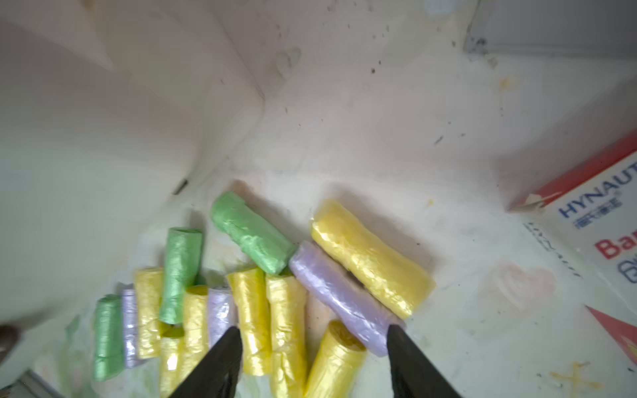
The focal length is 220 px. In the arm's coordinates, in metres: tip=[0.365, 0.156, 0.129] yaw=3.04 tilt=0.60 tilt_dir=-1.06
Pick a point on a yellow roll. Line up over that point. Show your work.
Yellow roll: pixel (372, 254)
Where the gripper would land: (357, 275)
Error right in the picture ≈ 0.012 m
Error up in the picture ≈ 0.016 m
Picture right, in the arm's axes = (cos(yaw), sin(yaw)) = (cos(3.04), sin(3.04)) = (-0.995, 0.101)
Picture up, in the arm's axes = (-sin(yaw), cos(yaw)) = (-0.101, -0.995)
Move = error right × picture right + error up × picture up = 0.012 × (-0.995, 0.101) + 0.016 × (-0.101, -0.995) = (-0.014, -0.015) m
New position = tip + move = (0.365, 0.156) + (-0.014, -0.015) = (0.351, 0.141) m
Length of the move = √((-0.014)² + (-0.015)²) = 0.021 m
Lined up before moving (within 0.02 m)? 0.021 ≥ 0.02, so no
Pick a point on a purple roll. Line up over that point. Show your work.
Purple roll: pixel (340, 299)
Where the gripper would land: (357, 275)
Error right in the picture ≈ -0.014 m
Error up in the picture ≈ -0.022 m
Picture right, in the arm's axes = (cos(yaw), sin(yaw)) = (cos(3.04), sin(3.04)) = (-0.995, 0.101)
Picture up, in the arm's axes = (-sin(yaw), cos(yaw)) = (-0.101, -0.995)
Move = error right × picture right + error up × picture up = -0.014 × (-0.995, 0.101) + (-0.022) × (-0.101, -0.995) = (0.016, 0.020) m
New position = tip + move = (0.365, 0.156) + (0.016, 0.020) = (0.381, 0.176) m
Length of the move = √(0.016² + 0.020²) = 0.026 m
Lined up before moving (within 0.02 m)? 0.026 ≥ 0.02, so no
